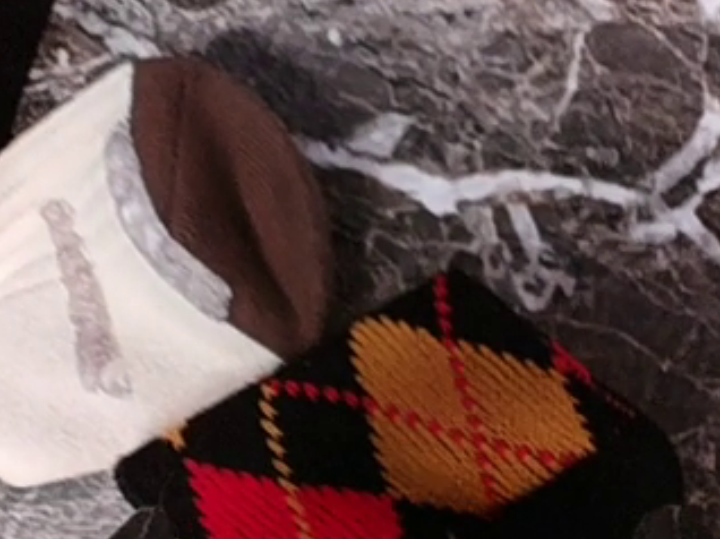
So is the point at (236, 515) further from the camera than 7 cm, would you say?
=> Yes
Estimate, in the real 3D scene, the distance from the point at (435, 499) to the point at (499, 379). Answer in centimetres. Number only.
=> 2.2
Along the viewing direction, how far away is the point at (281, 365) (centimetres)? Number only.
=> 13.5
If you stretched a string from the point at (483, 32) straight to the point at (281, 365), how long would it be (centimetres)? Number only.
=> 7.6
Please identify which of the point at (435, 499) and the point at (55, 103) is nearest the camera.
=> point at (435, 499)
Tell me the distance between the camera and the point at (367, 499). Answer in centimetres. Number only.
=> 12.4
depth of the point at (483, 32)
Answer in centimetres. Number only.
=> 14.9
